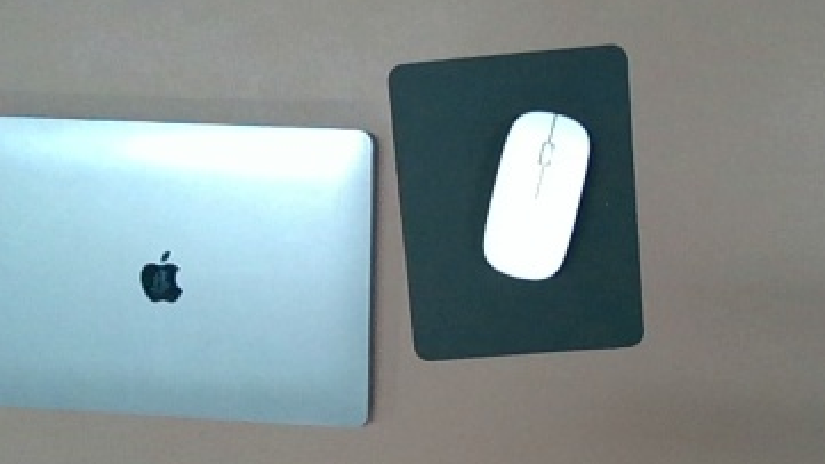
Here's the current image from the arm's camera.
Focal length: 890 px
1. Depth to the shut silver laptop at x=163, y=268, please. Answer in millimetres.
About 630 mm
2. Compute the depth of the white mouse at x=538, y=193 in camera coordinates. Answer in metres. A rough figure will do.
About 0.59 m
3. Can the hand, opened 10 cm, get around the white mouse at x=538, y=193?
Yes
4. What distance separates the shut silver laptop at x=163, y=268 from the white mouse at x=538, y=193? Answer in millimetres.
About 273 mm
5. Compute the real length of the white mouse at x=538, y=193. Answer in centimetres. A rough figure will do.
About 11 cm
